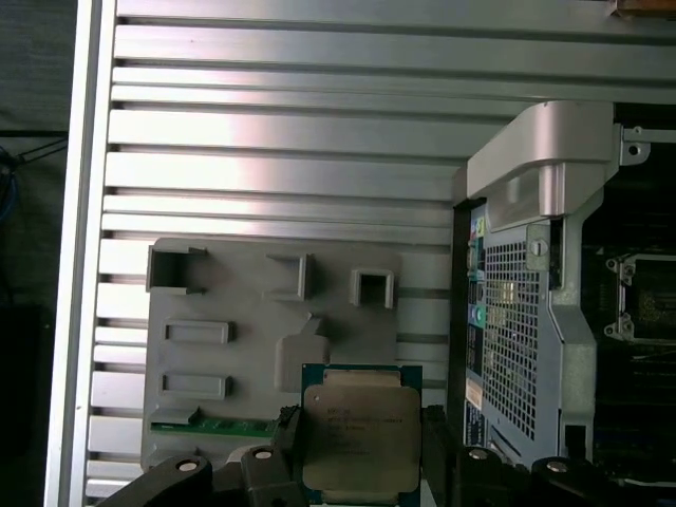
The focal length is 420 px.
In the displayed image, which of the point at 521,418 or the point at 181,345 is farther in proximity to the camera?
the point at 181,345

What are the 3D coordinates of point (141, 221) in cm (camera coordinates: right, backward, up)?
(-17.7, -37.9, 3.3)

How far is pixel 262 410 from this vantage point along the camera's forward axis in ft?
1.192

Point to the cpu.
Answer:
(359, 433)

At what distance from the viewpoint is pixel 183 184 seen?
37.9 centimetres

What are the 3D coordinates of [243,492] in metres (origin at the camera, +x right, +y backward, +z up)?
(-0.022, -0.099, -0.056)

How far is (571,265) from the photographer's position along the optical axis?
0.709 feet

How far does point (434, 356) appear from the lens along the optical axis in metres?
0.369

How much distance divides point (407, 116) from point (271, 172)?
0.132 meters

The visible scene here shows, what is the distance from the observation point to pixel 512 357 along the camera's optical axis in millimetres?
260

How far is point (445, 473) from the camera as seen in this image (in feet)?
0.371

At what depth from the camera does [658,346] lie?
13.56 inches

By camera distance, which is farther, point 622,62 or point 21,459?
point 21,459

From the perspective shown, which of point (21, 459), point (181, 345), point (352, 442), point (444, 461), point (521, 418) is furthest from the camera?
point (21, 459)

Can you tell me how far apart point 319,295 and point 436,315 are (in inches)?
4.13

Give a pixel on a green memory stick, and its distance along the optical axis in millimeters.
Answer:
(212, 426), 348 millimeters

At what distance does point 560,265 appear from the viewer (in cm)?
21.8

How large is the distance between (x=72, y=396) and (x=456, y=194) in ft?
1.261

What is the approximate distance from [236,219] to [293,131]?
0.094m
